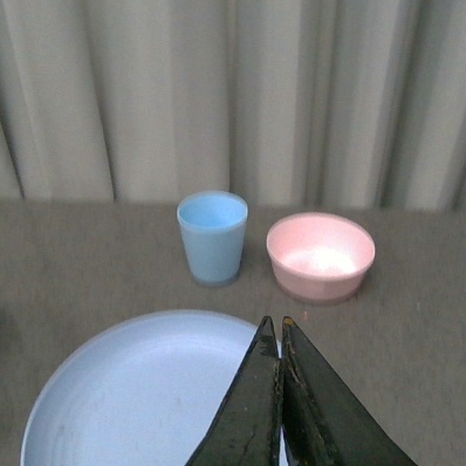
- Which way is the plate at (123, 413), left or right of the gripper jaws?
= left
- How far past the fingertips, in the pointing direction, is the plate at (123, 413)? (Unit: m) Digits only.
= 0.175
